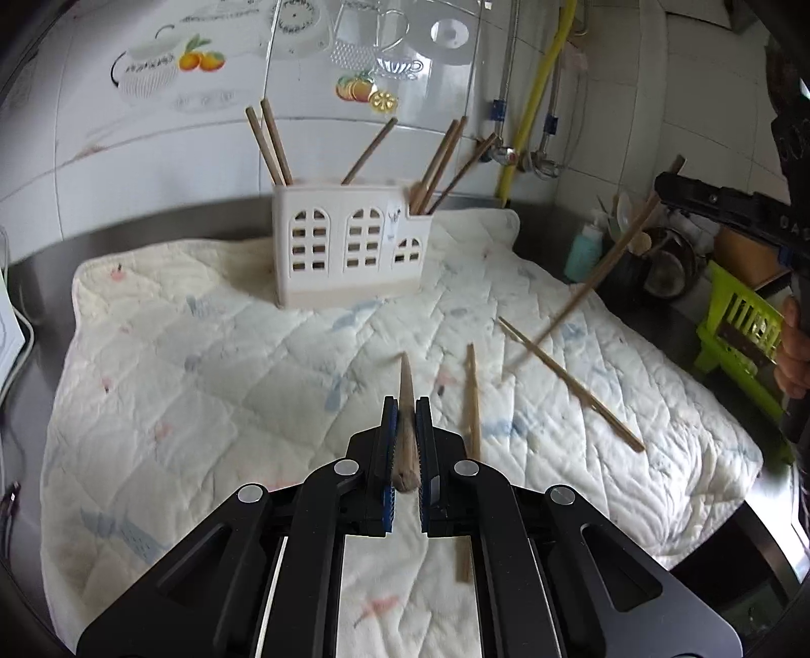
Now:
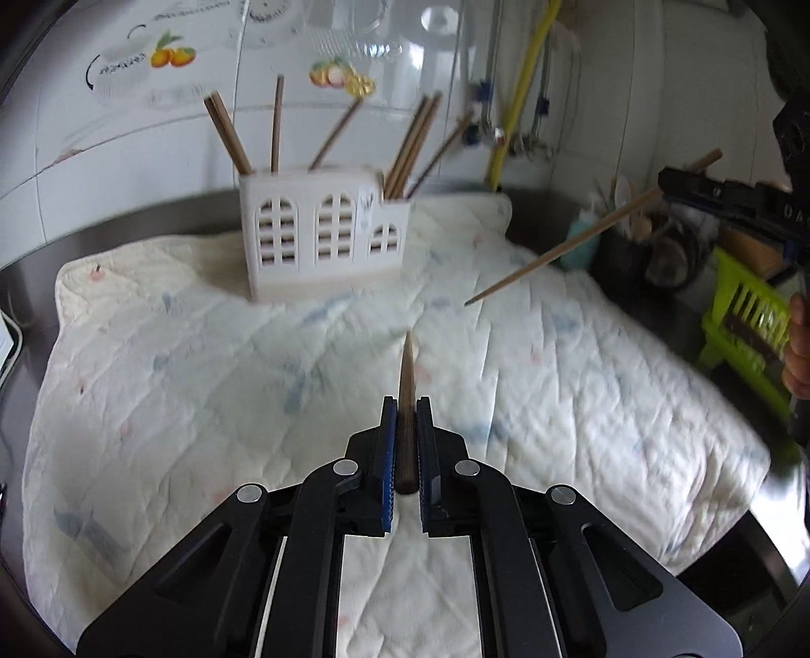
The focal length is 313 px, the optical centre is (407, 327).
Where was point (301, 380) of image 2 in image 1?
[337, 381]
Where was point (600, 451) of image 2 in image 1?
[607, 444]
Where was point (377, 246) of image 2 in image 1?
[401, 257]
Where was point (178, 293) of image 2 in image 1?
[203, 296]
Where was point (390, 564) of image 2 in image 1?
[434, 543]
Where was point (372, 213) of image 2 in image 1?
[398, 226]
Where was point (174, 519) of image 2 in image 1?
hidden
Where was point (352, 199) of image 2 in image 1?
[381, 212]
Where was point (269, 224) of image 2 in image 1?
[301, 233]
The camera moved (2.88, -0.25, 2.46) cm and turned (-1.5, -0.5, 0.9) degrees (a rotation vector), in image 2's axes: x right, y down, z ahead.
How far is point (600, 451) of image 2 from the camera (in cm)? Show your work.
Same point in image 1: (607, 444)
Lens distortion: too large to triangulate
Depth ≈ 20.5 cm
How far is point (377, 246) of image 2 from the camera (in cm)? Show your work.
Same point in image 1: (401, 257)
Lens distortion: small
Without the rotation = (401, 257) rotated by (1.5, 0.5, -0.9) degrees = (403, 248)
Disparity in x = 403 - 377 = 26 px
Pixels from centre = 403 - 407 = -4 px
Depth = (focal length * move right - pixels from centre * move ahead) / disparity = (313 * 2.88 - (-4) * 2.46) / 26 = (901.44 - (-9.84)) / 26 = 911.28 / 26 = 35.0 cm
